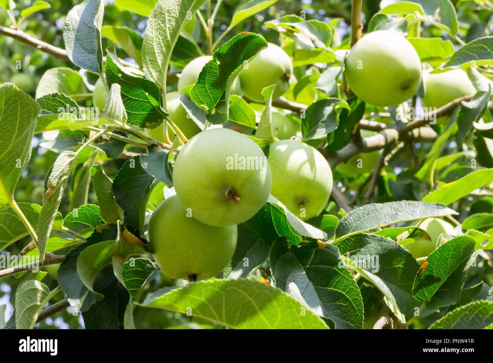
- Is the distance from the camera to the green leaf located at (239, 305) greater than the distance to the spot at pixel (83, 265)? Reply YES or NO.
- NO
- Is the distance from the camera to the spot at pixel (83, 56) greater than the distance to the green apple located at (222, 177)? Reply YES or NO.
- YES
- Between the green apple located at (222, 177) and the green leaf located at (239, 305), how far is it in centimetres? Tell me briefly.
- Best guess: 8.6 centimeters.
- how far away is the spot at pixel (226, 210) from the camera in this shot
Measure in centimetres. Tell me briefly.
- 45.5 centimeters.
- Tell me the distance from the viewpoint to the spot at pixel (394, 269). Measure in centimetres. Tell me briefly.
- Looks like 51.4 centimeters.
- Measure the straight-line distance from the spot at pixel (394, 269) to the spot at pixel (83, 56). Measure in centimetres. Tell me briefly.
- approx 27.6 centimeters
